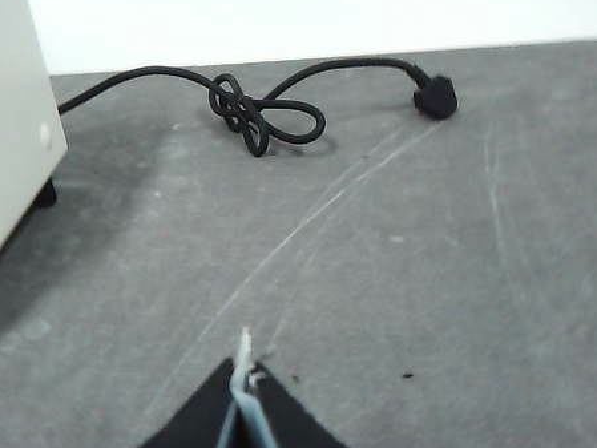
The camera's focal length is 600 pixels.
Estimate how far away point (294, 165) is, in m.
0.477
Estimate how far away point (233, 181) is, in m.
0.464
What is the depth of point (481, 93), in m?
0.561
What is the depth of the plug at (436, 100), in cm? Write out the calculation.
True span ≈ 3.2 cm
Edge pixels: (428, 83), (445, 117)
Span in the image = sqrt((445 - 428)^2 + (117 - 83)^2) = 38 px
Depth = focal length * true span / span in the image = 600 * 3.2 / 38 = 50.5 cm
